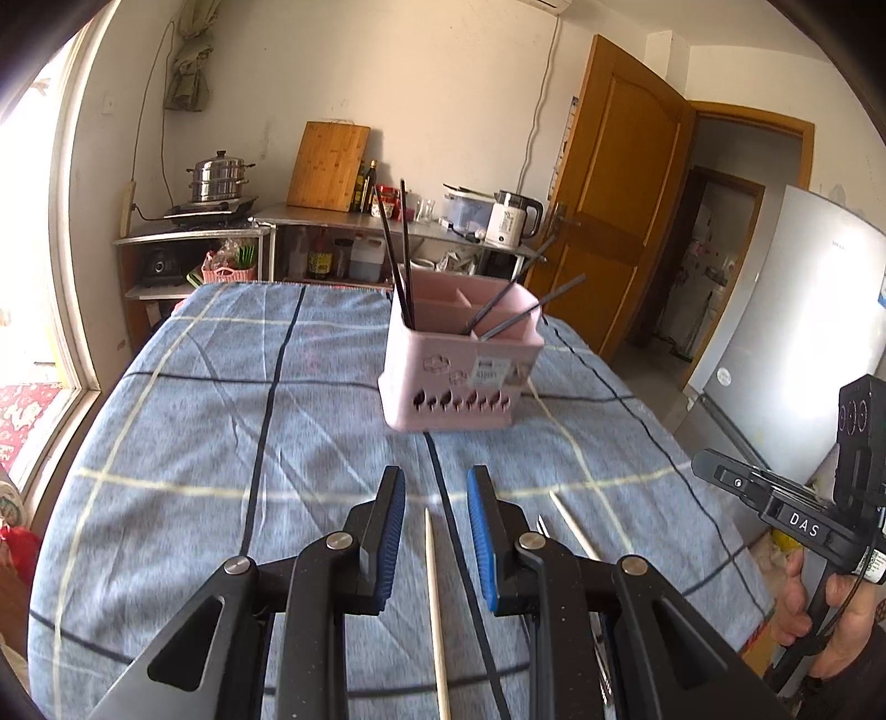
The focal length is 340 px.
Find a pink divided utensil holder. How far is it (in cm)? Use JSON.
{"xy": [441, 378], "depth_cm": 32.5}
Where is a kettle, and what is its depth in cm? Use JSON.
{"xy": [505, 229], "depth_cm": 125.2}
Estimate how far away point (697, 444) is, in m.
0.844
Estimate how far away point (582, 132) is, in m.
1.099
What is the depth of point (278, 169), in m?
1.249
